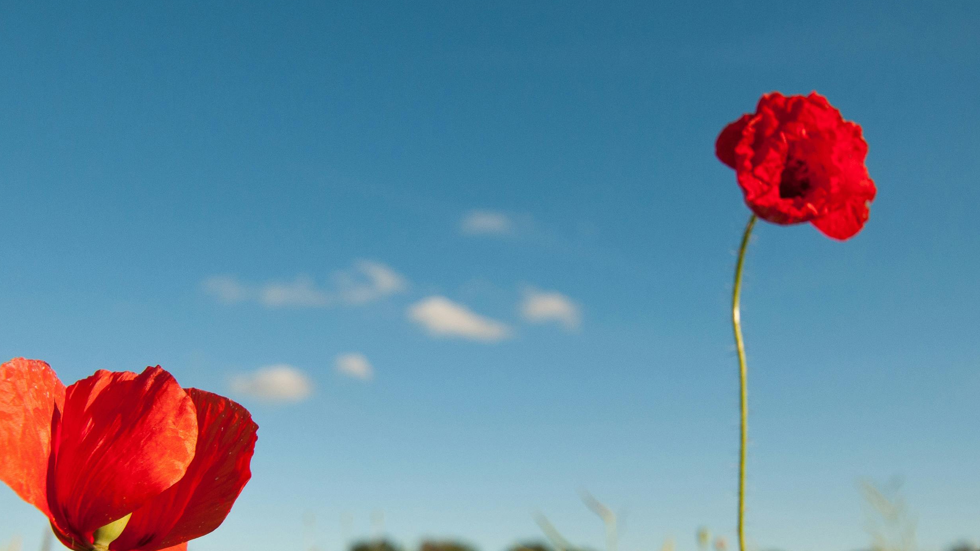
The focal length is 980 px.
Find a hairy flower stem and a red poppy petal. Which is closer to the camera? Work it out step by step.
Hairy flower stem: at (743, 443), depth ~ 30.5 cm
Red poppy petal: at (119, 446), depth ~ 23.3 cm
Compare the depths: 23.3 < 30.5
Closer to the camera: red poppy petal
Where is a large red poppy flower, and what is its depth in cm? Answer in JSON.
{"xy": [117, 454], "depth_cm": 23.3}
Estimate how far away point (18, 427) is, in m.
0.24
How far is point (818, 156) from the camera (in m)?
0.33
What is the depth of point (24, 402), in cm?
23.8
